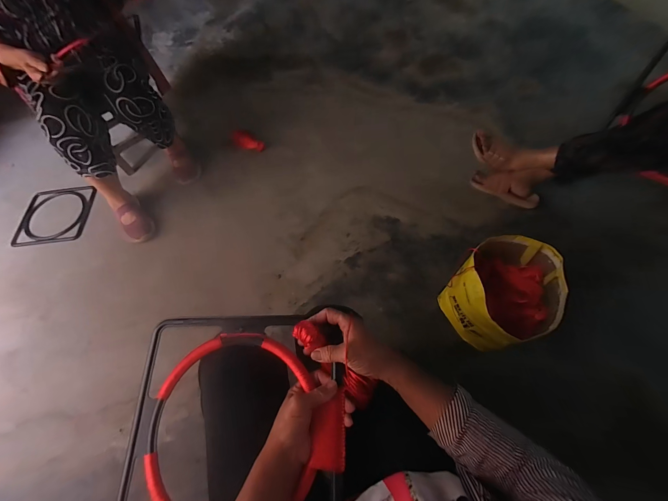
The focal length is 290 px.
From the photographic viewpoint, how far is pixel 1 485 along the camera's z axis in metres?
0.787

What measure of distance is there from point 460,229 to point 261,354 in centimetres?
78.1

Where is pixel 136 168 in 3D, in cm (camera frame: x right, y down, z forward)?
(-86.0, -35.8, 128.1)

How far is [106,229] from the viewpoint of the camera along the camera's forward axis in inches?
43.50

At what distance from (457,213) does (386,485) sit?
33.29 inches

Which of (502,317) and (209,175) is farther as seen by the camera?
(209,175)

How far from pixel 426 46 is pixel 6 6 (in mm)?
1598

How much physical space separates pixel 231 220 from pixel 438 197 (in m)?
0.764

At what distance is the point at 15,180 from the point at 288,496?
1.683 metres

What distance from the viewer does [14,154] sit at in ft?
4.427

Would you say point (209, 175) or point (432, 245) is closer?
point (432, 245)

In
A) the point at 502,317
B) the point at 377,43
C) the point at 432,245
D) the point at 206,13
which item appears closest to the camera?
the point at 502,317

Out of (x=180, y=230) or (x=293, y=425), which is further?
(x=180, y=230)

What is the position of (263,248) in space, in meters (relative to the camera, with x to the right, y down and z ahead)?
(-0.251, -0.008, 1.050)

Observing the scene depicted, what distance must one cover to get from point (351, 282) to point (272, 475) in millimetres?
642

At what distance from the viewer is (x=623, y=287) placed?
1097 mm

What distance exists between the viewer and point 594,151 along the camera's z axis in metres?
0.935

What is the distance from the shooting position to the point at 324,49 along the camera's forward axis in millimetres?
1654

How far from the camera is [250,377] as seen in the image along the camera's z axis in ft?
1.496

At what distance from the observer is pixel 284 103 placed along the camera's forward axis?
1.407 metres

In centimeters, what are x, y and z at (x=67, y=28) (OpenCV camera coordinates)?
(-75.7, -62.9, 83.4)

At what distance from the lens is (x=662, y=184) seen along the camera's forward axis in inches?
32.65

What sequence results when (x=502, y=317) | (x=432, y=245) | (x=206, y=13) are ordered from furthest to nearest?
(x=206, y=13) > (x=432, y=245) > (x=502, y=317)
